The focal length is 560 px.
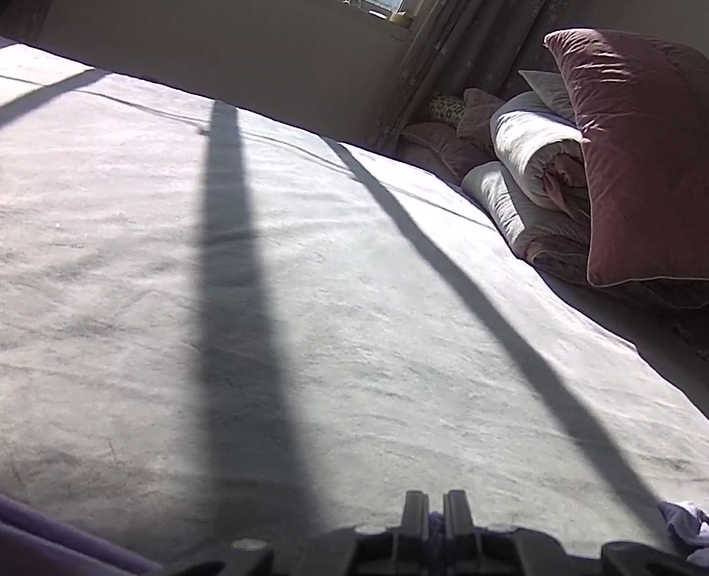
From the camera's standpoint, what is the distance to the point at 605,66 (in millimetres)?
986

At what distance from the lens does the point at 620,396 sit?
0.547 m

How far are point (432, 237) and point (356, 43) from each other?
1.793 metres

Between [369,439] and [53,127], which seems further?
[53,127]

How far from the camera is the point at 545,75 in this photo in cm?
128.0

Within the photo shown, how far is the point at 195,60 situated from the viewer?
2.247 m

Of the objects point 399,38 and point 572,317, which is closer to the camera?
point 572,317

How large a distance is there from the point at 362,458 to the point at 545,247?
2.644ft

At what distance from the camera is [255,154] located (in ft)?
3.048

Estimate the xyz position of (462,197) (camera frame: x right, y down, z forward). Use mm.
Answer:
(274, -236, 1430)

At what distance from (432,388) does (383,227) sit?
1.387 ft

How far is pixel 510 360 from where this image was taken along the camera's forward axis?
51.9 centimetres

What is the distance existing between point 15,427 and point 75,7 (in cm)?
249.0

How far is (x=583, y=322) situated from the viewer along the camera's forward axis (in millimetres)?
765

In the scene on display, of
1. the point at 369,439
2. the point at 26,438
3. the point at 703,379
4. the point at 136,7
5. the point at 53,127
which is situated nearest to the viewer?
the point at 26,438

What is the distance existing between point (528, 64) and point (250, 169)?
1.946 m

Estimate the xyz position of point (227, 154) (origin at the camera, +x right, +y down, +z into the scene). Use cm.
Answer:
(-20.1, -21.1, 85.3)

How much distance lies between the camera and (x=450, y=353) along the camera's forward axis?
487mm

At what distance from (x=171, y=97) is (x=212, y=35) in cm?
121.9

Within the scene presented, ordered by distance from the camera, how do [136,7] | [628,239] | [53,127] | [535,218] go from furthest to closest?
[136,7]
[535,218]
[628,239]
[53,127]

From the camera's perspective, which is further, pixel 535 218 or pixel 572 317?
pixel 535 218

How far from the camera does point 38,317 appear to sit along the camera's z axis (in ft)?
0.979

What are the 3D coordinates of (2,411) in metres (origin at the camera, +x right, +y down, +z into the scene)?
(-0.165, 0.049, 0.220)
